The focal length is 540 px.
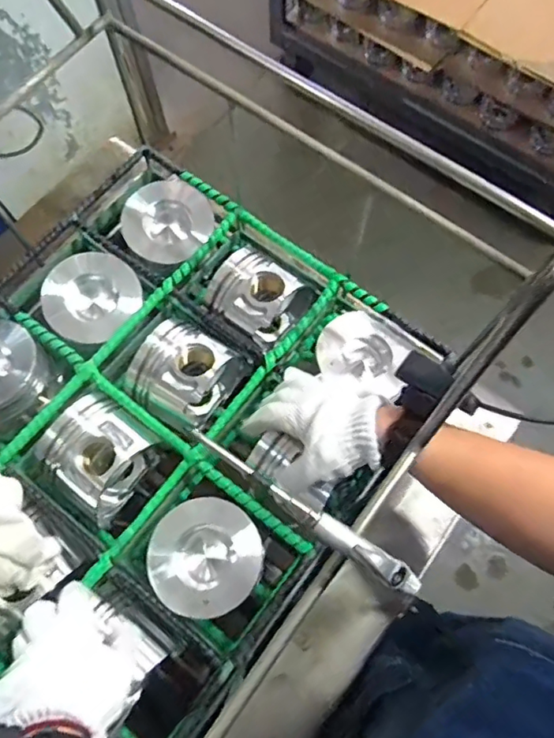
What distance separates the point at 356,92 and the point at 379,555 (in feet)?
4.979

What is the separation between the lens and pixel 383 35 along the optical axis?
1377 millimetres

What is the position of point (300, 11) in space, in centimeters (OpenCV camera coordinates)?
(6.4, -97.9, 147.3)

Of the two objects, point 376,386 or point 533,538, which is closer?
point 533,538

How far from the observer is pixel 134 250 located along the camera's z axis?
0.643m

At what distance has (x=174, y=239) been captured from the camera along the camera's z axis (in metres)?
0.679

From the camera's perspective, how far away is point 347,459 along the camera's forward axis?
1.558 ft

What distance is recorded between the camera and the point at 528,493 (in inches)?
16.16

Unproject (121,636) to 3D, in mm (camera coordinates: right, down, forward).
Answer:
(-147, 253, 509)

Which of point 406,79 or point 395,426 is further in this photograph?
point 406,79

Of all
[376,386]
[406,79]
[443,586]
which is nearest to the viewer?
[376,386]

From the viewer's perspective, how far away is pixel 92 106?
4.213 feet

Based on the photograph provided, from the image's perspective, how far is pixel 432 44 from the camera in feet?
4.348

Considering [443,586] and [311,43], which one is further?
[311,43]

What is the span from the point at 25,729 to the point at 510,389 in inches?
50.22

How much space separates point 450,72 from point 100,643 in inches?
56.60

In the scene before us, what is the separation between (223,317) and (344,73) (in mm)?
1224

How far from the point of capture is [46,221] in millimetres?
770

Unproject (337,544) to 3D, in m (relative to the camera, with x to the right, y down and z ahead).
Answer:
(0.039, 0.113, 0.345)

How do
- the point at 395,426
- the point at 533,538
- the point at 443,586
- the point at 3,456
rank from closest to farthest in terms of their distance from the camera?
1. the point at 533,538
2. the point at 395,426
3. the point at 3,456
4. the point at 443,586

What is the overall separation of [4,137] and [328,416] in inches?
43.08

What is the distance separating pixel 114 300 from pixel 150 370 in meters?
0.118

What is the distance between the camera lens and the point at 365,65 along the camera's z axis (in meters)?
1.464
